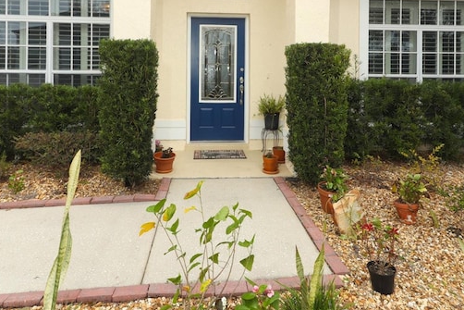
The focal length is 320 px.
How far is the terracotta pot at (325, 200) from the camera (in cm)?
343.6
